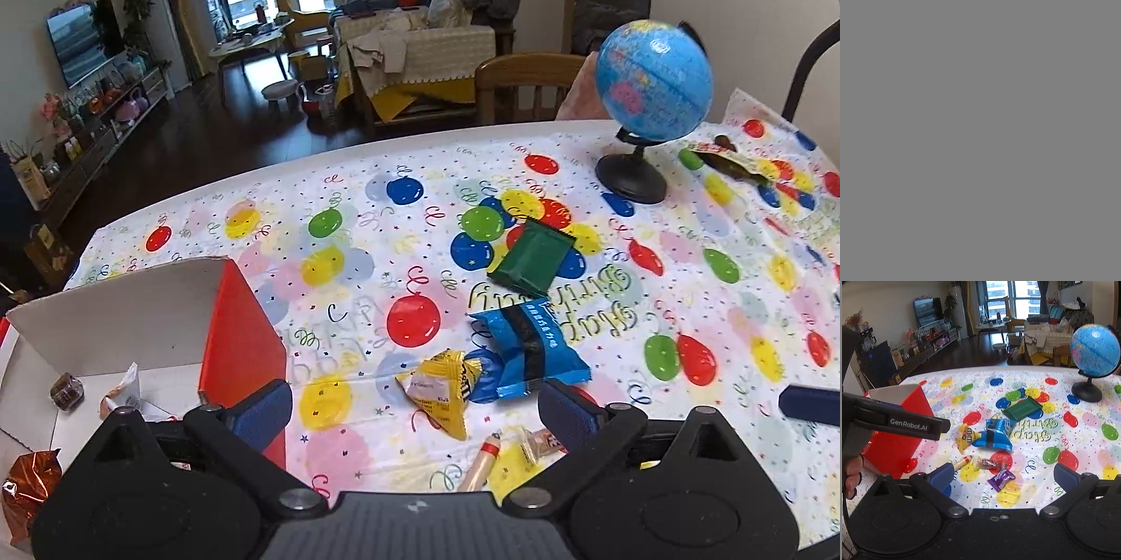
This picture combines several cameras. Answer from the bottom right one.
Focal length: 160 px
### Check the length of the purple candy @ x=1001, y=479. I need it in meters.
0.040 meters

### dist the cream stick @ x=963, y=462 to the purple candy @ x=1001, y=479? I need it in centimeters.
8.1 centimeters

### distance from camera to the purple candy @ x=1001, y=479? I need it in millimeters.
258 millimeters

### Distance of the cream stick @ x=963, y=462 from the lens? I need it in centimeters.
28.9 centimeters

